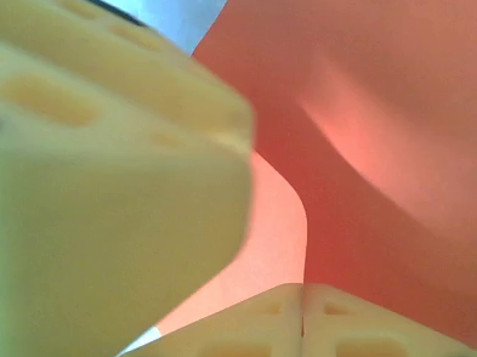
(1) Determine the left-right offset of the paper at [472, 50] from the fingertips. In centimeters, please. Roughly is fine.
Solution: 3 centimeters to the right
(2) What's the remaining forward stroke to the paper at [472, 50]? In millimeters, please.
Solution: 13 millimeters
